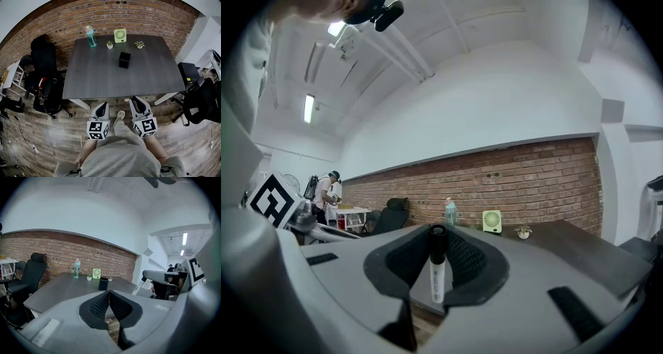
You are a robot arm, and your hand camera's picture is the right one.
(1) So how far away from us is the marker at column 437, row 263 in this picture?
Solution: Approximately 0.3 feet
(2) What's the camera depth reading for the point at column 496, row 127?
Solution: Approximately 2.7 feet
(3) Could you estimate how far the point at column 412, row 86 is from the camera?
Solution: Approximately 4.8 feet
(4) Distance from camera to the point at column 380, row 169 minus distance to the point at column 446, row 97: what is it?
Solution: Approximately 1.4 feet
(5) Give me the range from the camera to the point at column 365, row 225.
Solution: Approximately 5.2 feet
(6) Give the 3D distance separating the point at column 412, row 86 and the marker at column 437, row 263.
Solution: Approximately 7.2 feet
